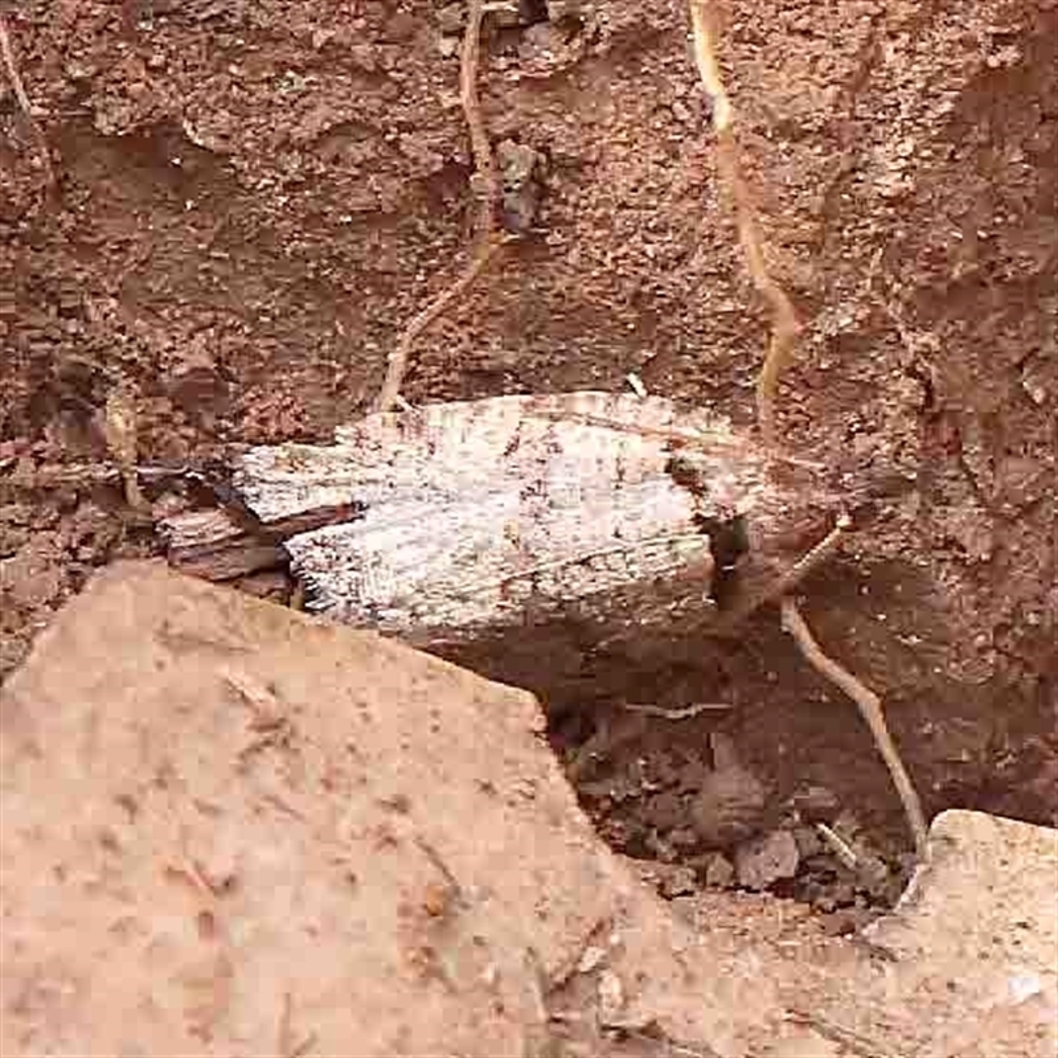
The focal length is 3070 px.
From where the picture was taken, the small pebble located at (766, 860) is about 21.9 cm away.
